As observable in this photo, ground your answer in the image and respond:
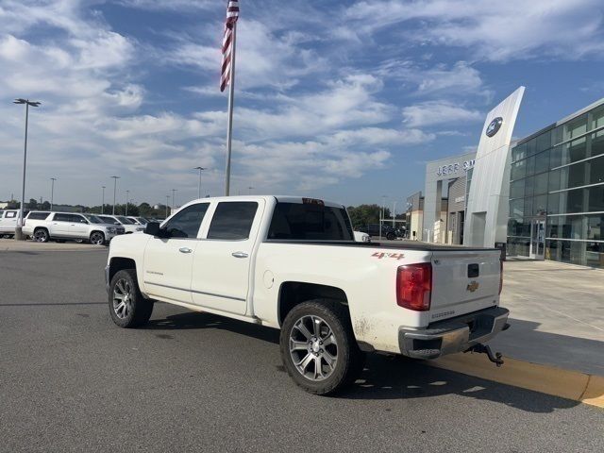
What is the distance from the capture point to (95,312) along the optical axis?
8.18m

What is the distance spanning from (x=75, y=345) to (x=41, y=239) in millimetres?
26001

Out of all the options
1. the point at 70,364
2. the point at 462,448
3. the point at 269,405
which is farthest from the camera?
the point at 70,364

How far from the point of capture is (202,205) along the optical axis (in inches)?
257

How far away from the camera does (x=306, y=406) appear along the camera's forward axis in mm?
4406

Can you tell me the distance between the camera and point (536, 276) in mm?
16438

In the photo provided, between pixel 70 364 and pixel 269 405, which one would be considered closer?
pixel 269 405

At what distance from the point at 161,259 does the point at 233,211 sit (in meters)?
1.29

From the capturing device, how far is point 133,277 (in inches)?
280

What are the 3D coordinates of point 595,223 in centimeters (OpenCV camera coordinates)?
(1186, -13, 2022)

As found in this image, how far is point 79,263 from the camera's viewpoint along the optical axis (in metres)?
16.7

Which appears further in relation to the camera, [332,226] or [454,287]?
[332,226]

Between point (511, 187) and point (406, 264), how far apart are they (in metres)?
29.6

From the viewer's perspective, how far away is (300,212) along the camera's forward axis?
243 inches

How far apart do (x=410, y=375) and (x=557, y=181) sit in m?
22.2

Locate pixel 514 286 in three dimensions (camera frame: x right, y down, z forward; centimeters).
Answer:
(561, 158, 1322)

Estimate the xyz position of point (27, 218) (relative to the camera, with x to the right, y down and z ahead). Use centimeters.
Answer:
(-1607, -47, 2938)

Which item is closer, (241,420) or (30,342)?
(241,420)

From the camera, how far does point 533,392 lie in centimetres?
504

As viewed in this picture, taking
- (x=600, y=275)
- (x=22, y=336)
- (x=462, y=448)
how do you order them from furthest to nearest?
1. (x=600, y=275)
2. (x=22, y=336)
3. (x=462, y=448)

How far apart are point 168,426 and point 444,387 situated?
2.76 metres

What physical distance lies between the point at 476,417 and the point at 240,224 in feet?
10.5

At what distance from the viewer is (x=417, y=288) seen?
4.12 metres
